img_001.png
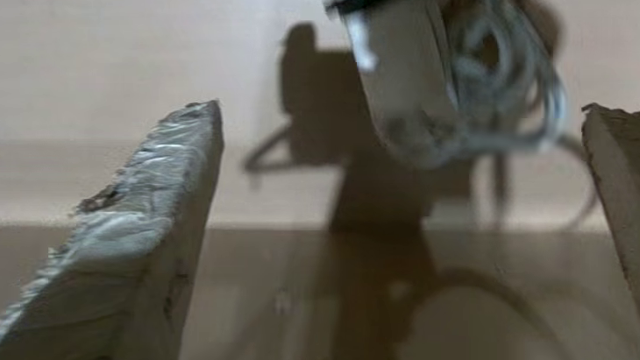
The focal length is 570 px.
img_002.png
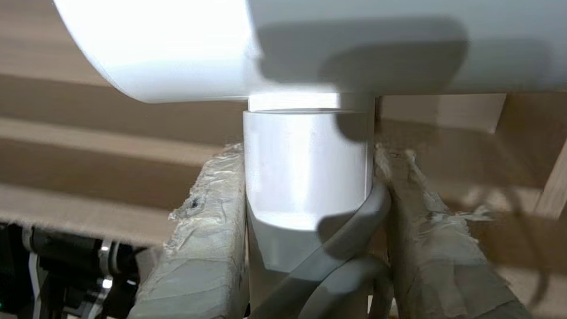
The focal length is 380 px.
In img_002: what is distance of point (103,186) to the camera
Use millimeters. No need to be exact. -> Point (103,186) has a depth from the camera of 292 mm.
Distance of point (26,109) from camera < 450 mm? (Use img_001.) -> yes
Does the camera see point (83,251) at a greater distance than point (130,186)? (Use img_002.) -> yes
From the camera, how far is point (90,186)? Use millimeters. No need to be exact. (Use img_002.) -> The camera depth at point (90,186) is 292 mm.
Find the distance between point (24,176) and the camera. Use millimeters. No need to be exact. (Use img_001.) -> Point (24,176) is at a depth of 314 mm.
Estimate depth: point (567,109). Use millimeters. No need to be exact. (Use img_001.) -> The z-distance from the camera to point (567,109) is 295 mm.
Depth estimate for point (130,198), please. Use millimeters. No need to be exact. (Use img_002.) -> The distance between the lens and point (130,198) is 281 mm.
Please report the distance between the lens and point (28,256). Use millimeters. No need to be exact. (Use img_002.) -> Point (28,256) has a depth from the camera of 691 mm.
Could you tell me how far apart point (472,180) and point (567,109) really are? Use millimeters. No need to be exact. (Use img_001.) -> The vector from point (472,180) to point (567,109) has a length of 64 mm.
